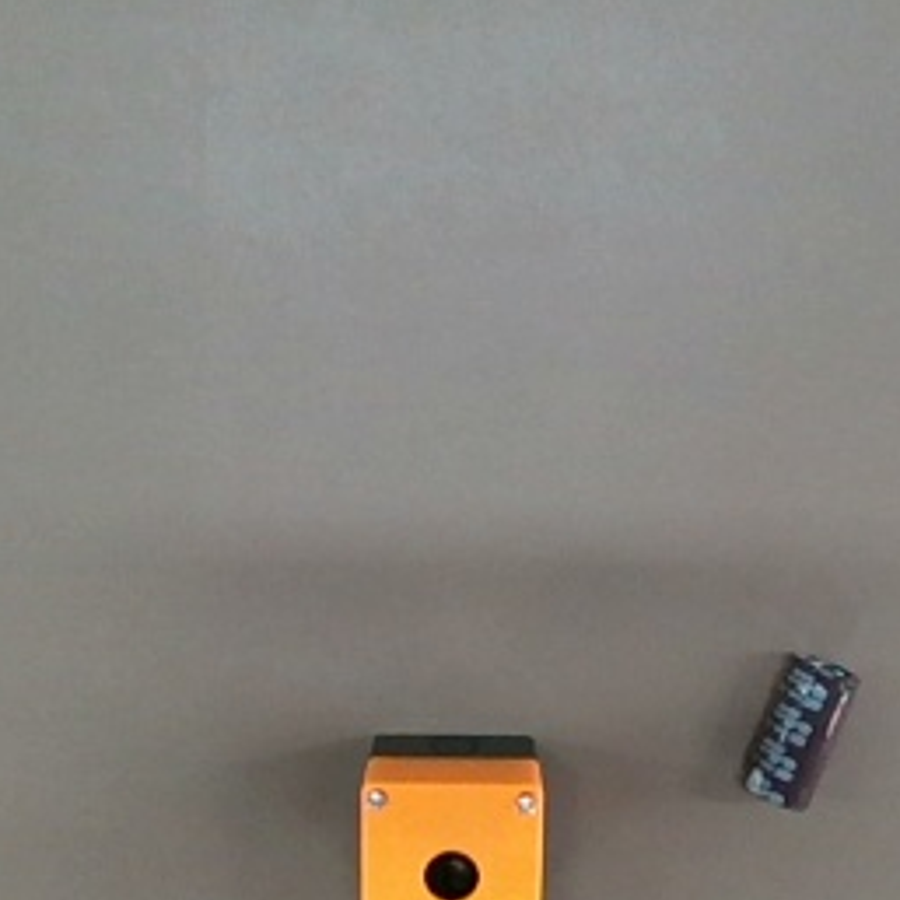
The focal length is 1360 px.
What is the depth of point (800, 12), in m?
0.538
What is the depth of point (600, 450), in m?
0.570
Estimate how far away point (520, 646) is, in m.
0.585
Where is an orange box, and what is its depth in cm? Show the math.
Pixel: (446, 803)
Opposite edges: (362, 852), (541, 852)
Span in pixels = 541 - 362 = 179 px
Real span ≈ 7.1 cm
Depth = focal length × real span / span in pixels = 1360 × 7.1 / 179 = 53.9 cm
